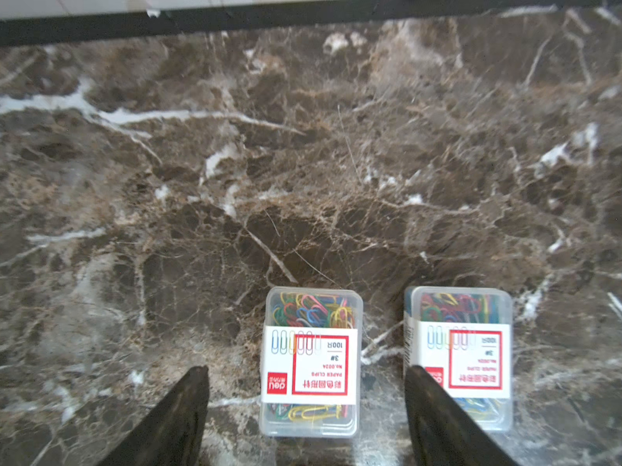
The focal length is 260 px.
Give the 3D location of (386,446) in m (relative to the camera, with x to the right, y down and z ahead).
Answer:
(0.045, 0.119, 0.157)

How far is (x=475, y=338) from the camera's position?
5.42 inches

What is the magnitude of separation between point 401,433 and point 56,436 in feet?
0.664

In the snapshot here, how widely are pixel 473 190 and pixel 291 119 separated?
12.3 centimetres

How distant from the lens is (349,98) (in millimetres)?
170

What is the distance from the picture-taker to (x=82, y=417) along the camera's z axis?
0.151 meters

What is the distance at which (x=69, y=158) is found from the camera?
161 mm

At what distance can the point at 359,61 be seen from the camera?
0.172m

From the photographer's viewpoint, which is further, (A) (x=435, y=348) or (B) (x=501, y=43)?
(B) (x=501, y=43)

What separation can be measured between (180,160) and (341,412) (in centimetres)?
16.4

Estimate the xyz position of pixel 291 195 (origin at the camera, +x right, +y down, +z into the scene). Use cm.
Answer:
(-1.3, -2.2, 16.4)

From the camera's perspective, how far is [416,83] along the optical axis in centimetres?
17.3

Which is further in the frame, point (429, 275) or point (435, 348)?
point (429, 275)

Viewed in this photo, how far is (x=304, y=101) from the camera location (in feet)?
0.554

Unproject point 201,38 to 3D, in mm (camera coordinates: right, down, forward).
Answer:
(-72, -119, 169)

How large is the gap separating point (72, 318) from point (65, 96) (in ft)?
0.429

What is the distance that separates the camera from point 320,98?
6.67 inches

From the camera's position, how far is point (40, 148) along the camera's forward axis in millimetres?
161

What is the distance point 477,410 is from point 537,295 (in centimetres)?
7.9

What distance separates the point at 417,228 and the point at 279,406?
0.123 m
